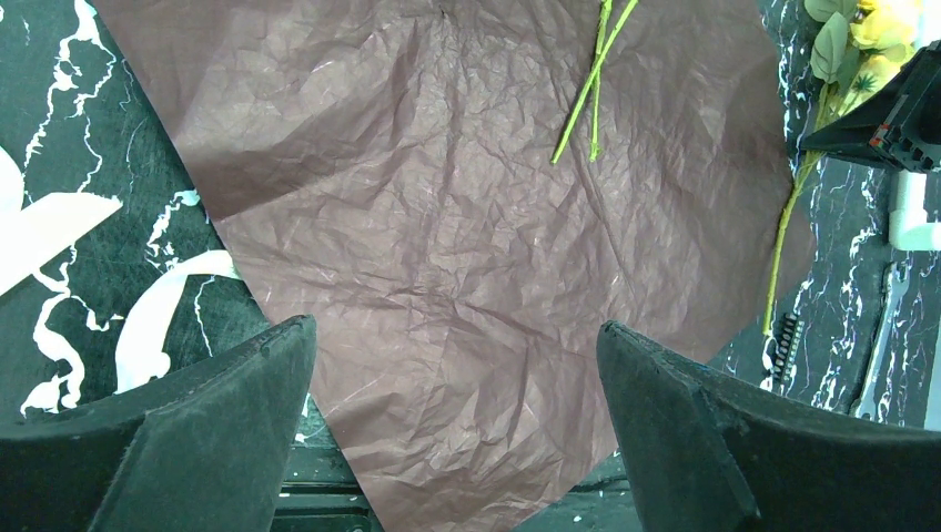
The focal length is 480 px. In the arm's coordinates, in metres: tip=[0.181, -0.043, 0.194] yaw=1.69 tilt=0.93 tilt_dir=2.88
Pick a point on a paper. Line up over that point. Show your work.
Paper: at (361, 113)
Spot straight below the gripper: (334, 288)
Offset right in the picture ≈ 0.018 m
Offset up in the picture ≈ 0.114 m
Picture right, in the arm's axes = (cos(yaw), sin(yaw)) = (cos(1.69), sin(1.69)) = (-0.119, 0.993)
Picture up, in the arm's axes = (-sin(yaw), cos(yaw)) = (-0.993, -0.119)
Move = offset right * picture right + offset up * picture up = 0.018 * (-0.119, 0.993) + 0.114 * (-0.993, -0.119) = (-0.115, 0.004) m
New position = tip + move = (0.181, -0.043) + (-0.115, 0.004) = (0.066, -0.039) m
Distance to move = sqrt((-0.115)^2 + 0.004^2) = 0.115 m
Lined up already (within 0.02 m)? 0.115 >= 0.02, so no
